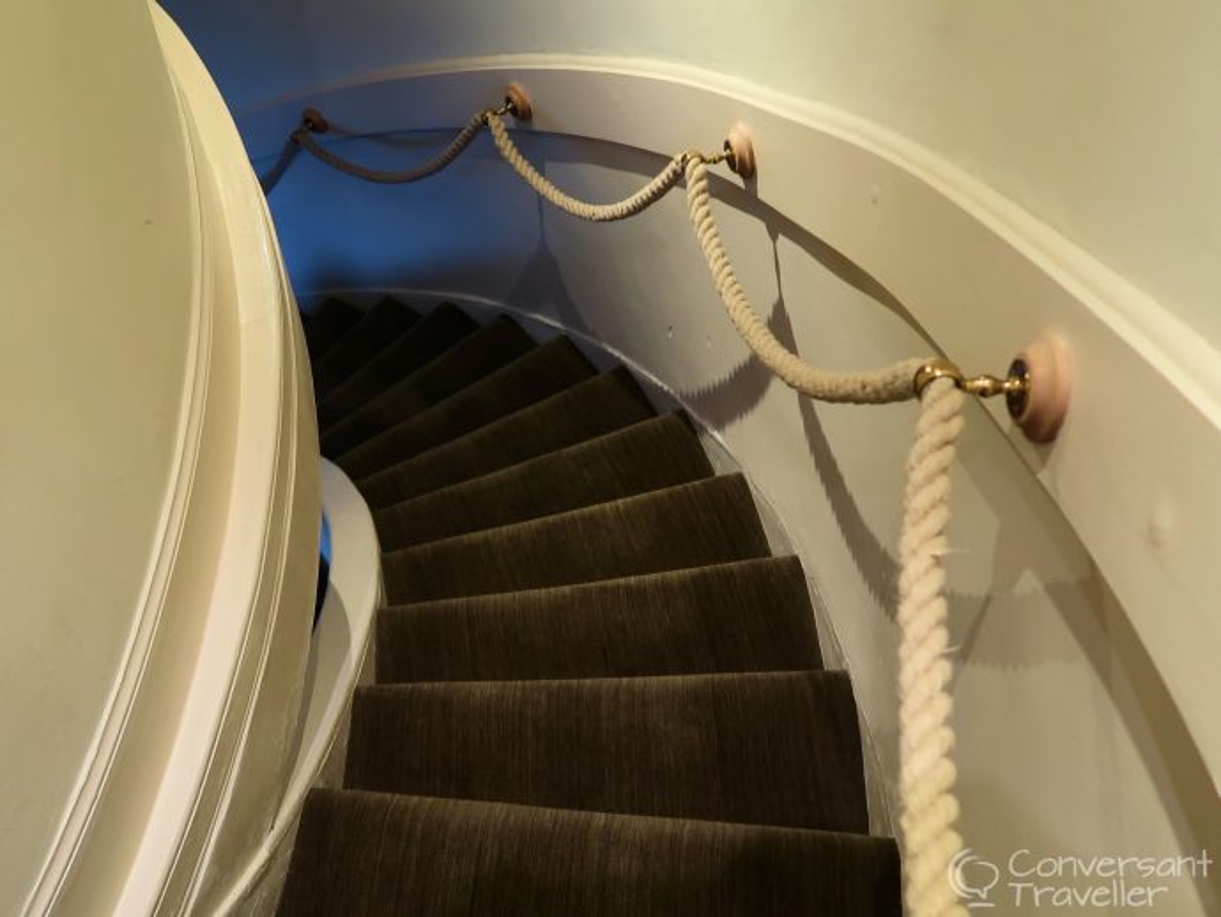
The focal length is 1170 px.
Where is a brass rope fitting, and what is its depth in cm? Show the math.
Pixel: (979, 383)
Endpoints: (915, 374), (1029, 390)
Size in the image = sqrt((1029 - 915)**2 + (390 - 374)**2) = 115 px
Actual size ~ 9.0 cm
Depth = focal length * actual size / size in the image = 1170 * 9.0 / 115 = 91.6 cm
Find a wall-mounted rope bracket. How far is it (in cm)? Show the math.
Pixel: (1018, 386)
Endpoints: (915, 374), (1067, 392)
Size in the image = sqrt((1067 - 915)**2 + (392 - 374)**2) = 153 px
Actual size ~ 11.9 cm
Depth = focal length * actual size / size in the image = 1170 * 11.9 / 153 = 91.0 cm
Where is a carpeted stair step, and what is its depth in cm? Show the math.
Pixel: (623, 746)
Endpoints: (351, 735), (860, 756)
Size in the image = sqrt((860 - 351)**2 + (756 - 735)**2) = 509 px
Actual size ~ 62.8 cm
Depth = focal length * actual size / size in the image = 1170 * 62.8 / 509 = 144.4 cm
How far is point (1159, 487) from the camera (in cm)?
79.4
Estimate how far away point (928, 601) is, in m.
0.855
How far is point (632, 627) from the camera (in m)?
1.621
